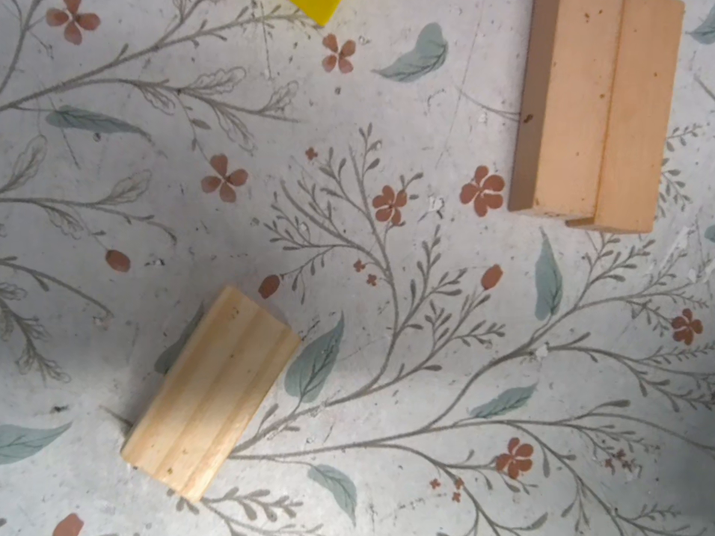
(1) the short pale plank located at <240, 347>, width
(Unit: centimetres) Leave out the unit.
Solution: 2.9
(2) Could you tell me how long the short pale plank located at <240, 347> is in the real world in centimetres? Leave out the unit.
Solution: 5.9
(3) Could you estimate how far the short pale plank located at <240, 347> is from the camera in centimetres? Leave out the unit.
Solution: 15.8
